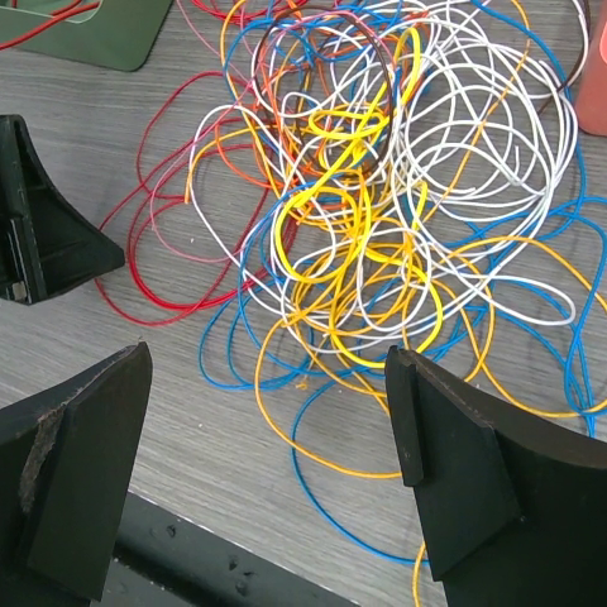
[INFO] the green tray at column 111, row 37 lateral displacement relative to the gripper (cm; count left as positive): 12
[INFO] distance from camera to the green tray (cm): 35
